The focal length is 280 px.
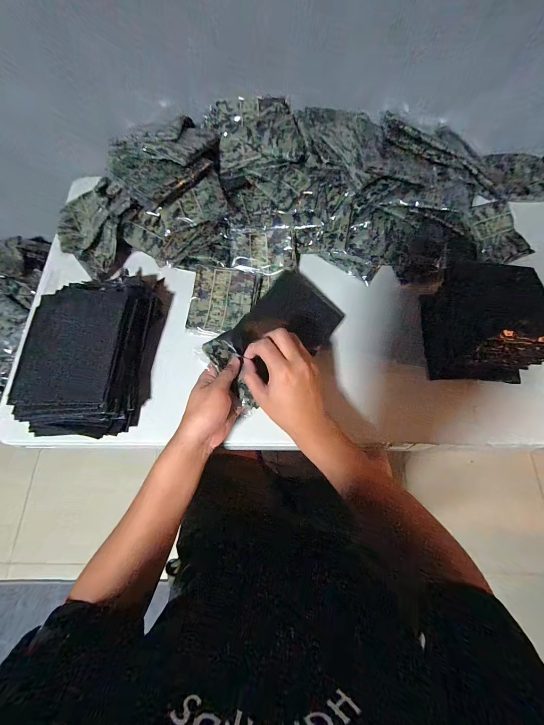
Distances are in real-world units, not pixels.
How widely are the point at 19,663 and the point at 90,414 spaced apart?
0.26 m

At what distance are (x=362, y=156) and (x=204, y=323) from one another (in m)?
0.39

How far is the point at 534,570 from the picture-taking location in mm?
1016

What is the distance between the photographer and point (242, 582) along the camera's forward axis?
453 mm

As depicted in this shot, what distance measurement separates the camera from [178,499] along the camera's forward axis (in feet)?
1.16

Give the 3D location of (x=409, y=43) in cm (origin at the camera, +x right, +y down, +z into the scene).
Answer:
(23.4, -54.3, 46.9)

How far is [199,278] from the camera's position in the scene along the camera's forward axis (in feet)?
1.73

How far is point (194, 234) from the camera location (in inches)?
20.16

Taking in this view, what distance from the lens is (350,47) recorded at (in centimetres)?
49.8

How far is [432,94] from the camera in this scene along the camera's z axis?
51.2 cm

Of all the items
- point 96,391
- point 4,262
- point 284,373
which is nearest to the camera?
point 284,373

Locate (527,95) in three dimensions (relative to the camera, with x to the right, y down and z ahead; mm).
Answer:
(498, -520, 537)

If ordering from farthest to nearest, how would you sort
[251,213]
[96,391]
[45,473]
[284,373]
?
[45,473] > [251,213] > [96,391] > [284,373]

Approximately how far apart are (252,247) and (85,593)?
0.56 meters

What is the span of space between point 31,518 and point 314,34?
1.81 m

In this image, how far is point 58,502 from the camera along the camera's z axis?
1256 mm

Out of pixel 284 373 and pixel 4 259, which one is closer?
pixel 284 373

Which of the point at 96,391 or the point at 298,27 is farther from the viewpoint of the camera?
the point at 298,27

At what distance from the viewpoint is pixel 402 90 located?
50.6 centimetres

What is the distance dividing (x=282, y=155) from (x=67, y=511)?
5.359ft

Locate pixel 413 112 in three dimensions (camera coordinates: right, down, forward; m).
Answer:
(0.268, -0.474, 0.522)

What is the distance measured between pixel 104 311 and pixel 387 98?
2.108 feet

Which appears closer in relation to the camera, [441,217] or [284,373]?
[284,373]
